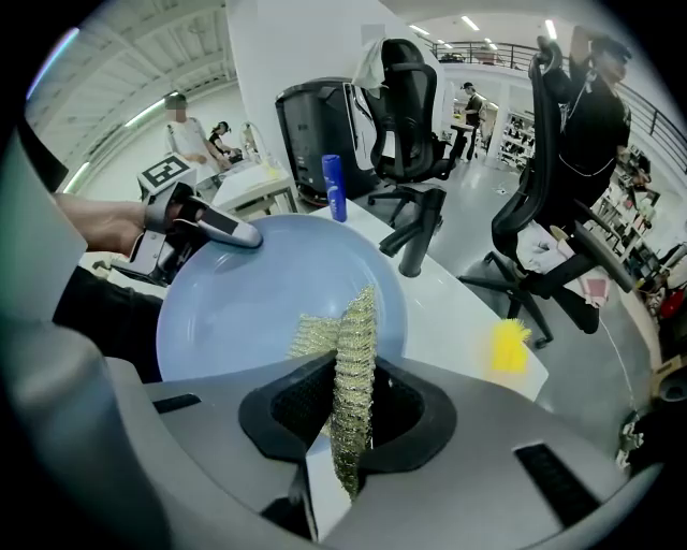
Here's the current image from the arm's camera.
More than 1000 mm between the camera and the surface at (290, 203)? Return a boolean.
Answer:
false
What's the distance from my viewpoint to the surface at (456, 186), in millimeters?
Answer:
Close to 1670 mm.
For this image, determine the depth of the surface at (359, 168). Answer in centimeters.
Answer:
Close to 130.2 cm.
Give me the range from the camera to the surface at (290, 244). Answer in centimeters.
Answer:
20.6 cm, roughly.
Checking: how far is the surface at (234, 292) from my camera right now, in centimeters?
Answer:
It's 16.9 cm away.
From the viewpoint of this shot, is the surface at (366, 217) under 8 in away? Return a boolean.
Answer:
false
